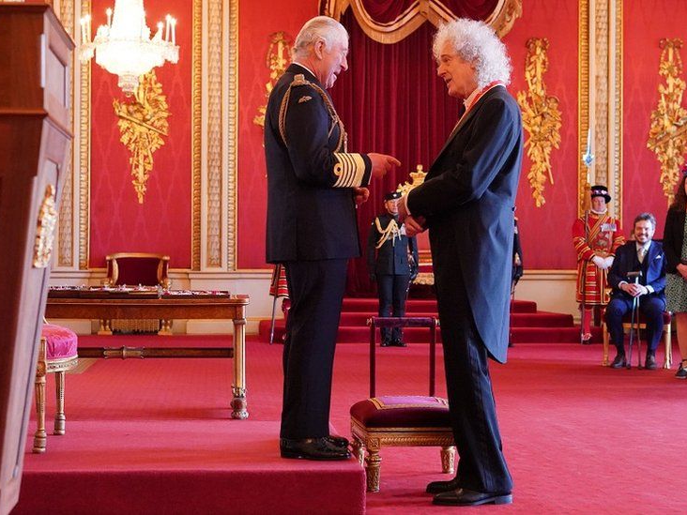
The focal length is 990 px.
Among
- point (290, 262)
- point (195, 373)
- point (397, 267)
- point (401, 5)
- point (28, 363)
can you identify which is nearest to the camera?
point (28, 363)

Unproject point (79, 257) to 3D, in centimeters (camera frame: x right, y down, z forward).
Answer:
(-295, 0, 1107)

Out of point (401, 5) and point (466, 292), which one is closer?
point (466, 292)

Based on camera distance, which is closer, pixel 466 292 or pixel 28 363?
pixel 28 363

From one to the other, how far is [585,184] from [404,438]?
8853 millimetres

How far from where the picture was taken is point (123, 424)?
3820 millimetres

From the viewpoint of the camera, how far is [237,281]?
11.3 m

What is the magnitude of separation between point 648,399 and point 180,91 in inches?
273

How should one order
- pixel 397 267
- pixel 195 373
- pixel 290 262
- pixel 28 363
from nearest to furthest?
pixel 28 363 → pixel 290 262 → pixel 195 373 → pixel 397 267

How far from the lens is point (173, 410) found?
533 cm

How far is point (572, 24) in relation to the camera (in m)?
11.8

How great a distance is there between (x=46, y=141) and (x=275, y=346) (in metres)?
8.12

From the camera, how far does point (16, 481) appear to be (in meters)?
2.04

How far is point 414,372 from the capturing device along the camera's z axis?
739 centimetres

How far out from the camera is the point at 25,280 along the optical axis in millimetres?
1862

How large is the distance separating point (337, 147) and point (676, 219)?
4.87 m

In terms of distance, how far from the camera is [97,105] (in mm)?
11069

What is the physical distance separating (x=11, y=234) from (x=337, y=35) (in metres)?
1.54

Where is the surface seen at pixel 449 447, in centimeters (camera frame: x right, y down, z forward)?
(39, 71, 369)

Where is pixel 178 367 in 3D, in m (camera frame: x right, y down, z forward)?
(-1.30, 0.86, 7.81)

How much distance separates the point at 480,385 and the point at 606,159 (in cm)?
912

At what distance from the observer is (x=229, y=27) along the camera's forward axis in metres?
11.3

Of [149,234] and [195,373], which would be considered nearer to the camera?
[195,373]
